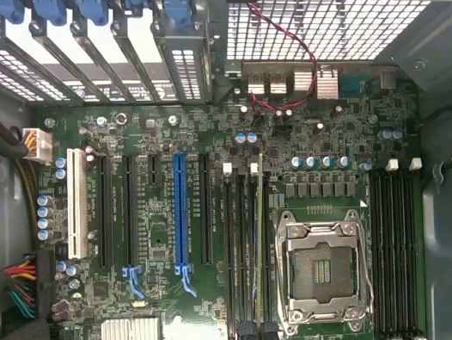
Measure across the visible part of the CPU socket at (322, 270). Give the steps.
Physical size ≈ 8.3 cm
Edges: (320, 222), (326, 322)
Apparent size = √((326 − 320)² + (322 − 222)²) = 100 px
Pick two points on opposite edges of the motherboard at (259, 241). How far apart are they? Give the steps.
Physical size ≈ 30.8 cm
Edges: (55, 252), (422, 233)
Apparent size = √((422 − 55)² + (252 − 233)²) = 367 px
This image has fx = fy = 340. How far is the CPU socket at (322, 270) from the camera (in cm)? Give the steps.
Distance from the camera = focal length × physical size / apparent size = 340 × 8.3 / 100 = 28.2 cm
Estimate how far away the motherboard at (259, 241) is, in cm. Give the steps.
Distance from the camera = focal length × physical size / apparent size = 340 × 30.8 / 367 = 28.5 cm
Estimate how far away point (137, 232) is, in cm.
27.8
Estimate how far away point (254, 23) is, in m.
0.201
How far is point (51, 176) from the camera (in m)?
0.274
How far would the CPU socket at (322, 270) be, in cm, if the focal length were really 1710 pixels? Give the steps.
Distance from the camera = focal length × physical size / apparent size = 1710 × 8.3 / 100 = 141.9 cm
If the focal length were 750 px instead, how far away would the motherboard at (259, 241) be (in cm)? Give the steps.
Distance from the camera = focal length × physical size / apparent size = 750 × 30.8 / 367 = 62.9 cm
